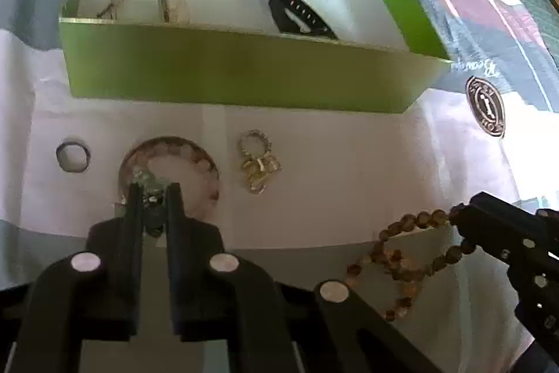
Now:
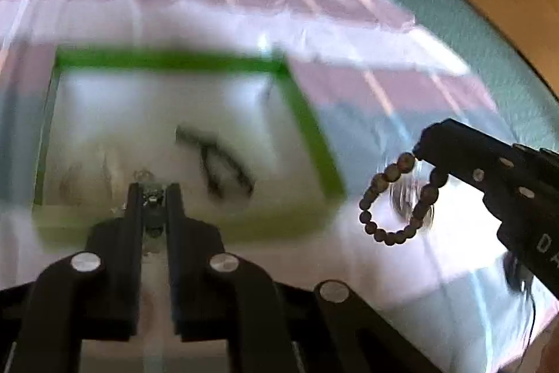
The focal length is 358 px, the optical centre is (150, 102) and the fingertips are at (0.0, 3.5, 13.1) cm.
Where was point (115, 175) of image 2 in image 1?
[172, 3]
